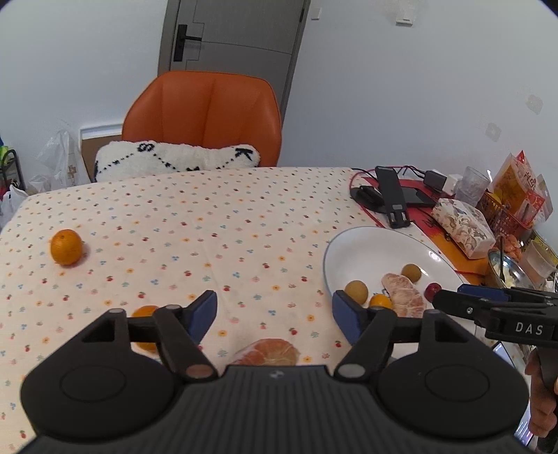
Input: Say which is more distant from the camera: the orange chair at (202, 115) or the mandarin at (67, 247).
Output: The orange chair, I'd say.
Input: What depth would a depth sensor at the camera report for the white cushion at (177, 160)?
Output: I'd estimate 63.3 centimetres.
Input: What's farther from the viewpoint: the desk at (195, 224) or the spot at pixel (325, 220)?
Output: Looks like the spot at pixel (325, 220).
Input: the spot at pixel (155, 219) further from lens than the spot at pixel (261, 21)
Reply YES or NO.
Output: NO
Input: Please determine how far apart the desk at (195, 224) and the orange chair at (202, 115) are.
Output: I'd say 51.6 centimetres.
